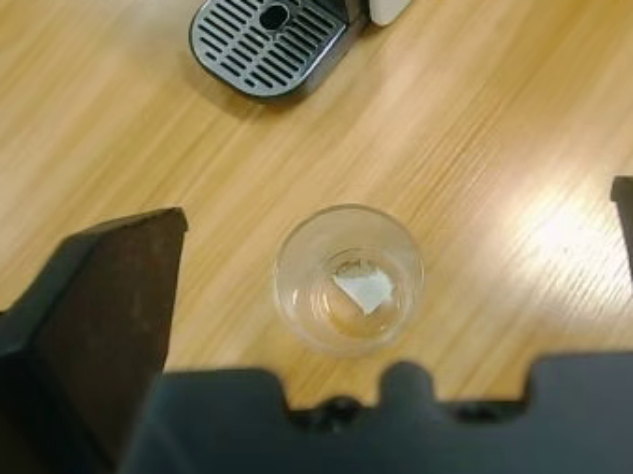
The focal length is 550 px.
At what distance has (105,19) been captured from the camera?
0.40m

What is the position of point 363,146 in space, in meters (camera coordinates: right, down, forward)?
(0.030, -0.058, 0.355)

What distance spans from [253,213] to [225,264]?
36mm

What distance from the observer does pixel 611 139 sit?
333 millimetres

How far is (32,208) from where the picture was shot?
376mm

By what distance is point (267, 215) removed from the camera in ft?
1.16

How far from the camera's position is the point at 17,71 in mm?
399

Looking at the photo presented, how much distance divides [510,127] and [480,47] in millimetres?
59

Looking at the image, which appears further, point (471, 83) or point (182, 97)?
point (182, 97)

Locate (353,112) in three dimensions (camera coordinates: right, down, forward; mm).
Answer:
(24, -81, 361)

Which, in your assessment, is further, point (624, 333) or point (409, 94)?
point (409, 94)

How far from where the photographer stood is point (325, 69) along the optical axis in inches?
14.09

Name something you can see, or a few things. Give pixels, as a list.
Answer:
- small clear glass tumbler (350, 280)

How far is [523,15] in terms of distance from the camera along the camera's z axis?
1.181 ft

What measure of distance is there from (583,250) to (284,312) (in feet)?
0.61

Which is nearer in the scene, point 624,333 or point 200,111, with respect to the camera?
point 624,333

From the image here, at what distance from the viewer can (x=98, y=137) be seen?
38.1cm

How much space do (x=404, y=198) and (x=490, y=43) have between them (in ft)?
0.40
